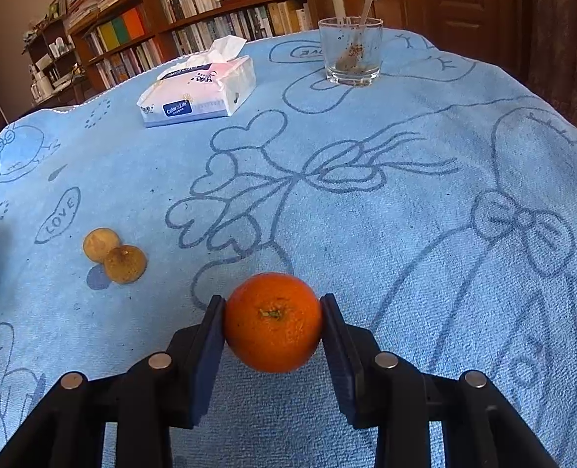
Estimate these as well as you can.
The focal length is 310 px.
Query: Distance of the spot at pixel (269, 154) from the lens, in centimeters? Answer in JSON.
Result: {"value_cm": 24.5}
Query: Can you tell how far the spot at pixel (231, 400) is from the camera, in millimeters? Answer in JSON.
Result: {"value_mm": 124}
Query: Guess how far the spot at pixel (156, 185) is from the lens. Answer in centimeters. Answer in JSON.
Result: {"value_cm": 25.0}
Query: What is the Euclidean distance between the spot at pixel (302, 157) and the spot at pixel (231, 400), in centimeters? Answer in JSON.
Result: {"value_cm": 18.0}
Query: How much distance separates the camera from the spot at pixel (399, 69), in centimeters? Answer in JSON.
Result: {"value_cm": 32.0}
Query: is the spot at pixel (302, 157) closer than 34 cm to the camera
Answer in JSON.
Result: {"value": true}
